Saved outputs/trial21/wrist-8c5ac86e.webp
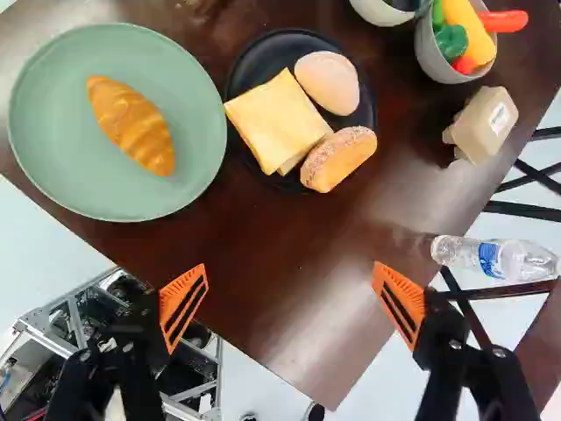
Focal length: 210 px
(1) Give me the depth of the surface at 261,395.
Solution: 1159 mm
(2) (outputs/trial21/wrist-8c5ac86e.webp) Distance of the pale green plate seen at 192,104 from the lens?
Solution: 297 mm
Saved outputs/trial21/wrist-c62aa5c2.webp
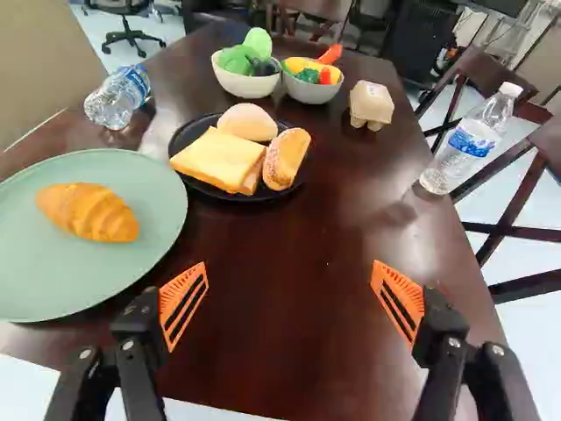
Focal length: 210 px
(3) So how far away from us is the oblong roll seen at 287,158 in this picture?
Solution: 325 mm
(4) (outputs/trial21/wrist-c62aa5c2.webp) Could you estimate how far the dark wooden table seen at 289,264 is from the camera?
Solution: 284 mm
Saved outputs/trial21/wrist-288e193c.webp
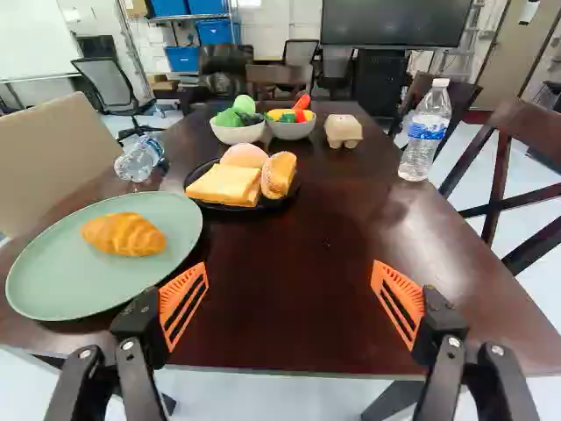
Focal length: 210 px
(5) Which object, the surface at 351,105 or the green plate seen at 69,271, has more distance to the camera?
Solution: the surface at 351,105
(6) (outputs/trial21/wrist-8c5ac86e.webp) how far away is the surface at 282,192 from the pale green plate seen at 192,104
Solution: 182 mm
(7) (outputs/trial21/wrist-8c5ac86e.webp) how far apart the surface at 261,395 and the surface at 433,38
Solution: 1569 mm
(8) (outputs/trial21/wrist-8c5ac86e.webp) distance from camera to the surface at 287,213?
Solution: 355 mm
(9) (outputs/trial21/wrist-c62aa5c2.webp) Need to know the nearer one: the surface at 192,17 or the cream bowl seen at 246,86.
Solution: the cream bowl seen at 246,86
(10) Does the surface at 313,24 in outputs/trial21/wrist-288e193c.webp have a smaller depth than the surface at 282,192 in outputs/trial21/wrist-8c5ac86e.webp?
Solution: no
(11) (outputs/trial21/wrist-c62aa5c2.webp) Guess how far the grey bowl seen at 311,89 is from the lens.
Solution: 502 mm
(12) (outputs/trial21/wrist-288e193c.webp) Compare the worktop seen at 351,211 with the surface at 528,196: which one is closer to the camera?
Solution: the worktop seen at 351,211
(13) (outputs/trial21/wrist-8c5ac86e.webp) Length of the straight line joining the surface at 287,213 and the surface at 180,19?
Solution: 323 mm
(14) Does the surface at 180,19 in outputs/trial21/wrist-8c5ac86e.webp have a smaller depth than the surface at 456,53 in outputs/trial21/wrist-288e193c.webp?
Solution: yes
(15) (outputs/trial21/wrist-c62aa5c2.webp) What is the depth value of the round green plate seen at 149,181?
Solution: 316 mm
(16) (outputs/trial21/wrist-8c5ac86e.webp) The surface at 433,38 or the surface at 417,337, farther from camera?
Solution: the surface at 433,38
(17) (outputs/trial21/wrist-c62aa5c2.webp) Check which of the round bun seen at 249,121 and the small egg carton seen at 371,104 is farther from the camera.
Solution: the small egg carton
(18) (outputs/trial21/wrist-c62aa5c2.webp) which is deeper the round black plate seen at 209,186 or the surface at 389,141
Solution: the surface at 389,141
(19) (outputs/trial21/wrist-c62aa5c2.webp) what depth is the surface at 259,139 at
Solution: 405 mm
